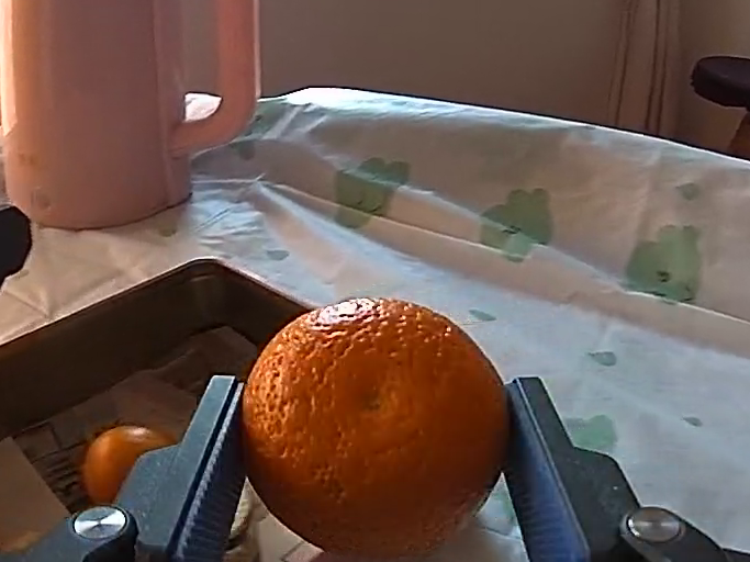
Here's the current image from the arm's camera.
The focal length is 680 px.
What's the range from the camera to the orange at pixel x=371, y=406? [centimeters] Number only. 10.0
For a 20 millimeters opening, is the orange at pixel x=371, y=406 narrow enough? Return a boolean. false
